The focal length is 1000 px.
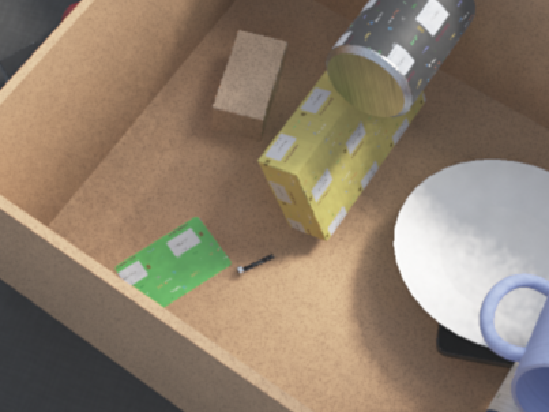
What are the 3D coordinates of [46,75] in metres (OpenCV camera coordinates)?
(-0.161, -0.092, 0.696)

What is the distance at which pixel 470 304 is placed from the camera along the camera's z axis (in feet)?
2.673

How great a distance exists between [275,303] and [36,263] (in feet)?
0.740

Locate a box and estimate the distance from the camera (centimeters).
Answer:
(328,157), 81.1 centimeters

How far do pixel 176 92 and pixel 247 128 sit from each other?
8.2 centimetres

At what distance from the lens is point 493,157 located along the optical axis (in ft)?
2.987

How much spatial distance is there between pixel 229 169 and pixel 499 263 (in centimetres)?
23.9

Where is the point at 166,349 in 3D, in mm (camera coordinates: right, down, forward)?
(-71, 95, 662)

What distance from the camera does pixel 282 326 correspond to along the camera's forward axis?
0.835 m

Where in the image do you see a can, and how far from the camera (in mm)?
(401, 38), 747 mm

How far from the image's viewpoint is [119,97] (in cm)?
83.8

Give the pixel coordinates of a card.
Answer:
(175, 263)

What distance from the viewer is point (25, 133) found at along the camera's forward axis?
0.716 m

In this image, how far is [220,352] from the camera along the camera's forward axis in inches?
23.60

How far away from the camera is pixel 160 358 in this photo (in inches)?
27.41

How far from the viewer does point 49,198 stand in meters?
0.826
